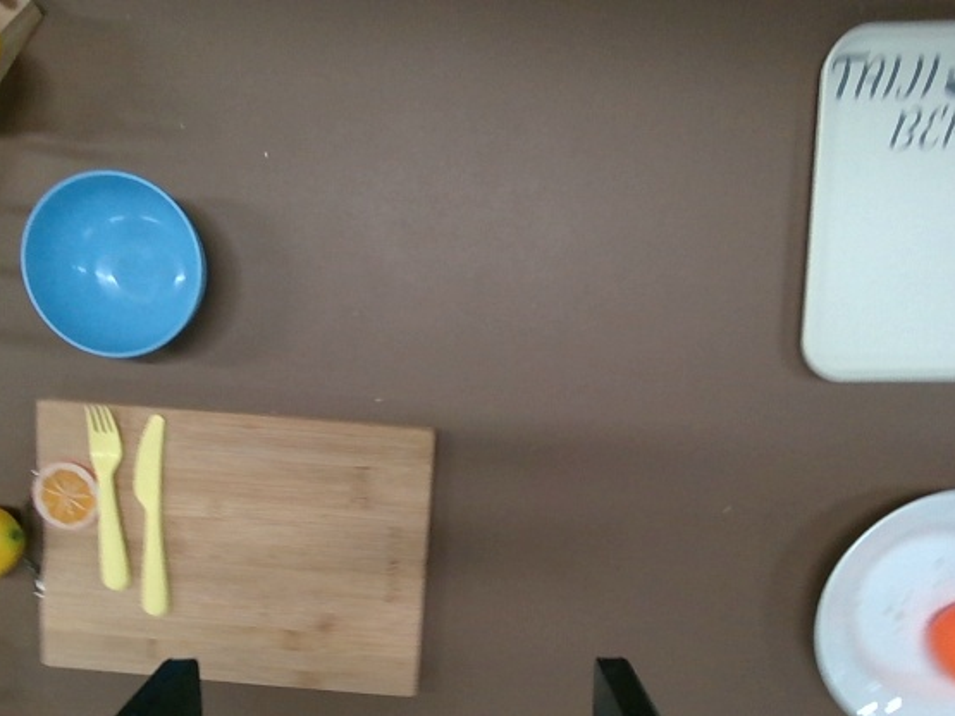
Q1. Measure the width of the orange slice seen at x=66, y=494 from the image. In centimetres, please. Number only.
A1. 5.7

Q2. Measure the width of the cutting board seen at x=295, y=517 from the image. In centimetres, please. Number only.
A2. 32.6

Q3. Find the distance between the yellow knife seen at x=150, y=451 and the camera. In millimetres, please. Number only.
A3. 552

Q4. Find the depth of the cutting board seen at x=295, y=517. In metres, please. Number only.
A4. 0.562

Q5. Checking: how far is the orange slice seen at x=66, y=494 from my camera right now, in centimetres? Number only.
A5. 55.8

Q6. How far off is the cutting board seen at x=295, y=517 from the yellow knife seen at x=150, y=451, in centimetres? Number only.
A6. 13.1

